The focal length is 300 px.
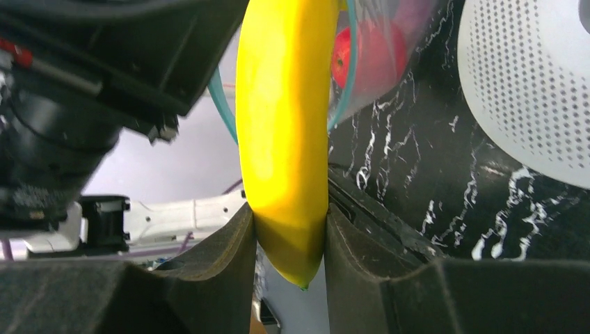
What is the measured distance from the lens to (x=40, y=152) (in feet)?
0.59

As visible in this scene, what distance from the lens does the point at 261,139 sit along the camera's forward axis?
114mm

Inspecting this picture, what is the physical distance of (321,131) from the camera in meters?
0.12

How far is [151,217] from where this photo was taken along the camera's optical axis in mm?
469

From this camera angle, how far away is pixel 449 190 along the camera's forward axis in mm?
315

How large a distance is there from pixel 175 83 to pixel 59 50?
59 mm

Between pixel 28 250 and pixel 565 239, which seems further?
pixel 28 250

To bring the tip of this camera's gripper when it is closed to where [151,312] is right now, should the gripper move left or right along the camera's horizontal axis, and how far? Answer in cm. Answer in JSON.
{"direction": "left", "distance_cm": 1.9}

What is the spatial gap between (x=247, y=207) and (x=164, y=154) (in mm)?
675

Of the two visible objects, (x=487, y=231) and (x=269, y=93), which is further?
(x=487, y=231)

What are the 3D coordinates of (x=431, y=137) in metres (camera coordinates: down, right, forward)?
(-0.036, 0.151, 0.333)

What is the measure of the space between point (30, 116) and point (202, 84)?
0.10 meters

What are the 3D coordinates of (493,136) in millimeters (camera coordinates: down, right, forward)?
(-23, 134, 203)

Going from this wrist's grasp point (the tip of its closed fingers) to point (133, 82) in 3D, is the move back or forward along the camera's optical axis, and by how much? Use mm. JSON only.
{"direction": "forward", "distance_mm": 25}

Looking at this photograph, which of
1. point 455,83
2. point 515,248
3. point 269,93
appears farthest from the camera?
point 455,83

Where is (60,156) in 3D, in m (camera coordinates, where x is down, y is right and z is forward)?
(-0.009, -0.144, 0.183)

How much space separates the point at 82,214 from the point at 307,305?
45.4 cm

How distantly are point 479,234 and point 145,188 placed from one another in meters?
0.72

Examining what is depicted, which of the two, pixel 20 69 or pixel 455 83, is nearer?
pixel 20 69

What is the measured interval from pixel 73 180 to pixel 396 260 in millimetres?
215

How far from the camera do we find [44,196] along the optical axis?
198 mm

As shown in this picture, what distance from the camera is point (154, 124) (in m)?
0.18

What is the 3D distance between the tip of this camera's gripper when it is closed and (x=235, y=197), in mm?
363

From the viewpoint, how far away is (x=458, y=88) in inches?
11.82

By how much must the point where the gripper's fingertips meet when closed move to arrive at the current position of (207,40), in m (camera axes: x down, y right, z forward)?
(-0.099, -0.052, 0.034)

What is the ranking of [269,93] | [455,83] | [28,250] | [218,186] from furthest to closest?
[218,186] → [28,250] → [455,83] → [269,93]

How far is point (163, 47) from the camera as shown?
174 mm
